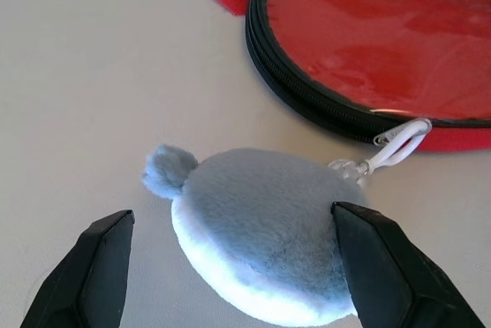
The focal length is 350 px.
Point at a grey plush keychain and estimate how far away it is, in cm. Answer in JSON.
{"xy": [253, 218], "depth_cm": 12.4}
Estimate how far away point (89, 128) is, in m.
0.209
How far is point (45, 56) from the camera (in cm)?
22.9
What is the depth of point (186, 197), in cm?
13.7
